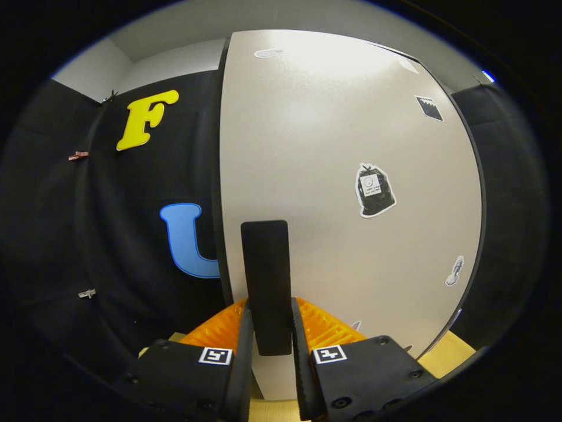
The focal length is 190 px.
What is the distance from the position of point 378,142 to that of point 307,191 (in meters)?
0.097

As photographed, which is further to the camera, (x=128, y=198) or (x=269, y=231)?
(x=128, y=198)

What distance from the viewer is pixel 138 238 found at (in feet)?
1.739

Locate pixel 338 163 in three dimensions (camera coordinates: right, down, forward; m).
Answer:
(0.052, -0.049, 0.162)

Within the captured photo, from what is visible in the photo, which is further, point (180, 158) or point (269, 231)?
point (180, 158)

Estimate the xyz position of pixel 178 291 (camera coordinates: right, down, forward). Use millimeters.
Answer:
(-357, 317, 544)

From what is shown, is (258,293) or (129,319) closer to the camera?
(258,293)

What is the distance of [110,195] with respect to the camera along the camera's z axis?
505 mm

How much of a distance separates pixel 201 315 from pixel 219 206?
0.636m

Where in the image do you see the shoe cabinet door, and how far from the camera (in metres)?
(339, 146), 0.162 metres

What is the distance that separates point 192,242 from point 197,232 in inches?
1.54

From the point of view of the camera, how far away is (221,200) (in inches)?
6.07

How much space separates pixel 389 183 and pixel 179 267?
0.631 m

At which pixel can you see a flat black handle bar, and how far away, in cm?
(265, 282), 12.8 cm

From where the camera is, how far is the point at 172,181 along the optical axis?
22.18 inches

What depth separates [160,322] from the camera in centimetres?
52.3

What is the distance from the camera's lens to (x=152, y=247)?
0.540m

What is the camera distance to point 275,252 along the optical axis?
0.129 m

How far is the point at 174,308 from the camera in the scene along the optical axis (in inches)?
21.23
